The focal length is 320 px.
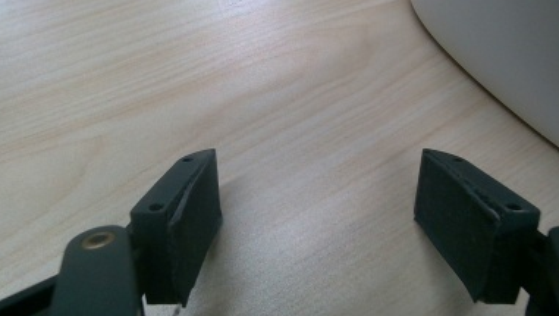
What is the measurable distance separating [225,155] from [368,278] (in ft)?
0.225

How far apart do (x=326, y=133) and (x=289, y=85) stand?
0.096ft

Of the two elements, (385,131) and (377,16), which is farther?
(377,16)

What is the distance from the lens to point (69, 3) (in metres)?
0.172

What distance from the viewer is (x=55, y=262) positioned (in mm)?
108

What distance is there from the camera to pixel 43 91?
144 millimetres

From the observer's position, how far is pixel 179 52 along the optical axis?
0.154 m

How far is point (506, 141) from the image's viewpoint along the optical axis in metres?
0.127

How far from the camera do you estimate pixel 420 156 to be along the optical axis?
12.5 cm

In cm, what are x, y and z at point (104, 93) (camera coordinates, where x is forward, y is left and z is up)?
(14.2, 7.8, 2.9)

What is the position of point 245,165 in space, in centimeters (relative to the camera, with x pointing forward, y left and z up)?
(12.4, 1.3, -0.3)

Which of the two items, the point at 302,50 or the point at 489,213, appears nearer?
the point at 489,213

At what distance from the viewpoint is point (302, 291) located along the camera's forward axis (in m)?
0.102

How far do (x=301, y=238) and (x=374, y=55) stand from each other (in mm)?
96

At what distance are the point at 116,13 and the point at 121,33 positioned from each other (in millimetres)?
16

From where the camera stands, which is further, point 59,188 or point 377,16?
point 377,16

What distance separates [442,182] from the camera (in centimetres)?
8.1

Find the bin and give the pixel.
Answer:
(520, 49)
